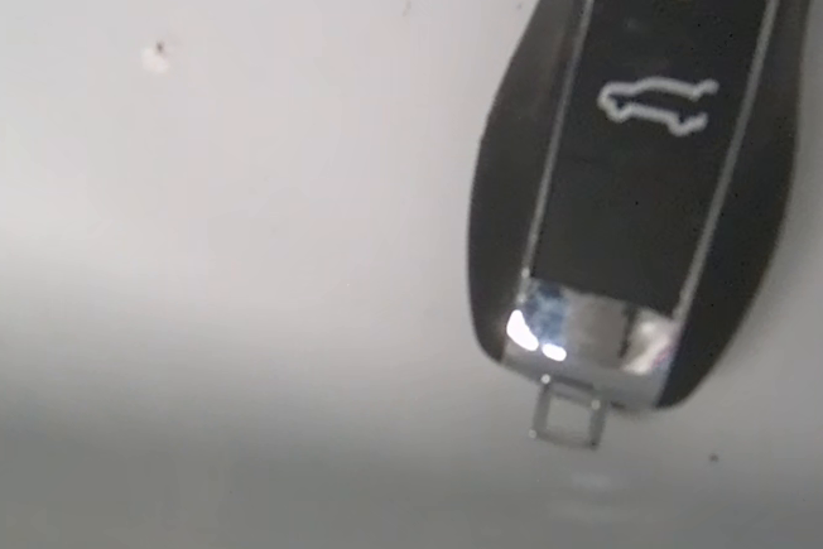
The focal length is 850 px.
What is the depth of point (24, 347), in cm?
10.8
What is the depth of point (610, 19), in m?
0.084
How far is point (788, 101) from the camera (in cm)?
8.5
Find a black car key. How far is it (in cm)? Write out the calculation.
Pixel: (636, 144)
Endpoints: (530, 22), (797, 75)
Apparent size = √((797 − 530)² + (75 − 22)²) = 272 px
Actual size ≈ 2.7 cm
Distance from the camera = focal length × actual size ÷ apparent size = 850 × 2.7 ÷ 272 = 8.4 cm
